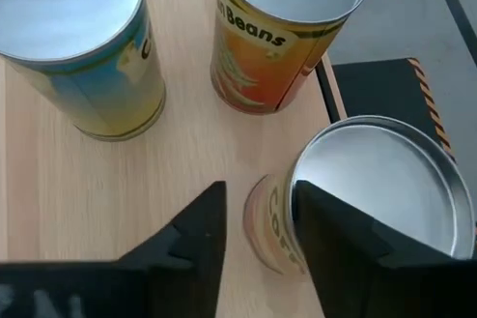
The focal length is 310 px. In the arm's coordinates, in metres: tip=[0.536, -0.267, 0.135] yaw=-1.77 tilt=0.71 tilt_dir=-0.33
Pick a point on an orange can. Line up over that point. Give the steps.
Orange can: at (285, 11)
Spot straight below the gripper: (236, 226)
Error right in the picture ≈ 0.008 m
Error up in the picture ≈ 0.074 m
Picture right, in the arm's axes = (cos(yaw), sin(yaw)) = (cos(-1.77), sin(-1.77)) = (-0.198, -0.980)
Picture up, in the arm's axes = (-sin(yaw), cos(yaw)) = (0.980, -0.198)
Move = error right · picture right + error up · picture up = 0.008 · (-0.198, -0.980) + 0.074 · (0.980, -0.198) = (0.071, -0.022) m
Goal = tip + move = (0.536, -0.267) + (0.071, -0.022) = (0.607, -0.289) m
Length of the move = √(0.071² + (-0.022)²) = 0.074 m
Lined up already (within 0.02 m)? 0.074 ≥ 0.02, so no
